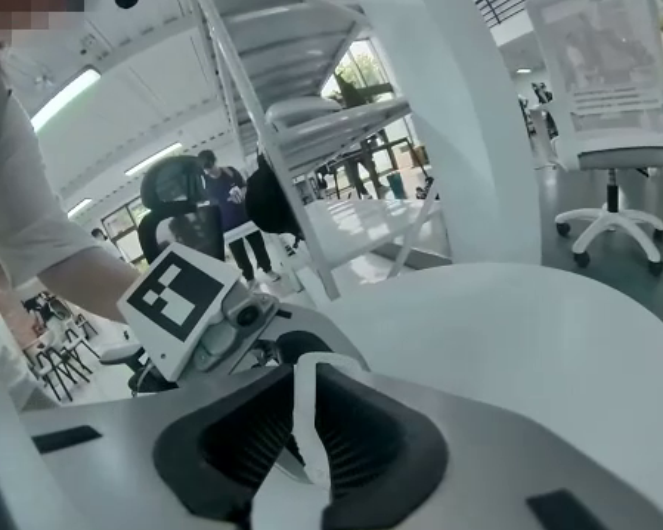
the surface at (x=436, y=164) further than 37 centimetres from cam Yes.
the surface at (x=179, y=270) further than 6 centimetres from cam Yes.
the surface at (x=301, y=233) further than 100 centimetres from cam No.
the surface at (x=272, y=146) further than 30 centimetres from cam Yes.
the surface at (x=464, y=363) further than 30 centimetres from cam No.
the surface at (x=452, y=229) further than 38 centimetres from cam Yes.
